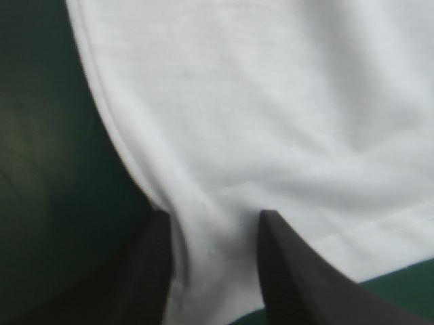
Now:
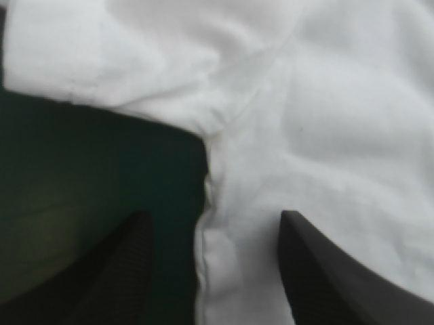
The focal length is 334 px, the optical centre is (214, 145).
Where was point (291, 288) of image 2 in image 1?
on the gripper
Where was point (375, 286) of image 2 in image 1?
on the gripper
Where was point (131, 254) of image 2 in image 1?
on the gripper
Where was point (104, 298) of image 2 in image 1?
on the gripper
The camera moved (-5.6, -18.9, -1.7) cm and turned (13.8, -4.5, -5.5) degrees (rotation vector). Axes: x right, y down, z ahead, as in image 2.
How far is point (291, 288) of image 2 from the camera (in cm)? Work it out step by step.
In image 1: it moves with the camera, so can't triangulate
Depth by eye: about 10.5 cm
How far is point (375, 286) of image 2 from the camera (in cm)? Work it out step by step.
In image 1: it moves with the camera, so can't triangulate
Depth by eye: about 7.2 cm
